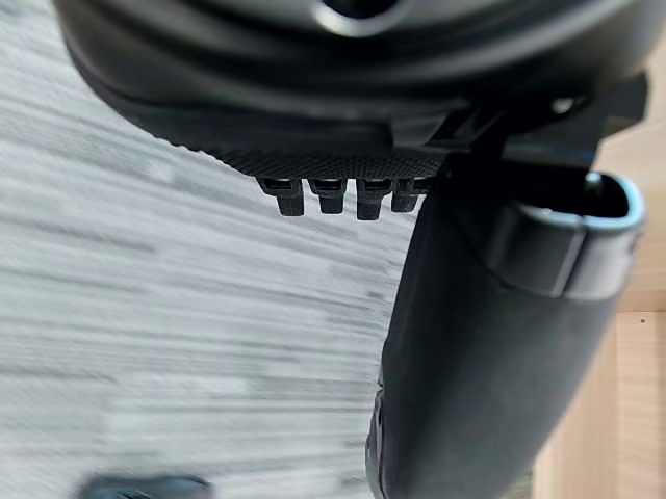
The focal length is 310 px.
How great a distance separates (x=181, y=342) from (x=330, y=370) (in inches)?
11.43

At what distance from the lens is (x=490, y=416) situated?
0.170 feet

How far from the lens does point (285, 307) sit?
2.022 ft

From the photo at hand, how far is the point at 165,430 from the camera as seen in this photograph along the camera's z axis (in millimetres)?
488

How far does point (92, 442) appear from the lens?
0.439 metres

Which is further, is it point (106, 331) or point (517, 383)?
point (106, 331)

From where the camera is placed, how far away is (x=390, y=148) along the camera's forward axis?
0.187 ft

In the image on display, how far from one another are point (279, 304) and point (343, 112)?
0.586 meters

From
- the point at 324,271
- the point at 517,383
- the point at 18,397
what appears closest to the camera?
the point at 517,383

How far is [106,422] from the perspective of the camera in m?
0.451

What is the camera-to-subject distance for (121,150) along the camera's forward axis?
504mm

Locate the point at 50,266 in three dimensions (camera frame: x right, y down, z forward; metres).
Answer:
(-0.425, 0.003, 0.443)

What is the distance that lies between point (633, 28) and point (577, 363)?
46 millimetres

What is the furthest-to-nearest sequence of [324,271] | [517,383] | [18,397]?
1. [324,271]
2. [18,397]
3. [517,383]

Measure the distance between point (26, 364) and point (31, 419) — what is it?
0.074 meters

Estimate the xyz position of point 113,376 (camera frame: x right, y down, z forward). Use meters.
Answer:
(-0.348, 0.168, 0.464)

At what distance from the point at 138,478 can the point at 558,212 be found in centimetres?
63.1

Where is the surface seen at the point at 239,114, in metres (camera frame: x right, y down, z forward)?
(-0.017, -0.024, 0.049)

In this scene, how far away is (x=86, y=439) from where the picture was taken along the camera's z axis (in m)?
0.436

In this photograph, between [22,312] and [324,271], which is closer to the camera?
[22,312]

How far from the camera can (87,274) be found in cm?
46.3

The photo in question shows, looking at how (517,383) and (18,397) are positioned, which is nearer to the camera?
(517,383)

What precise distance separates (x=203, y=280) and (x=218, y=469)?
0.319 m
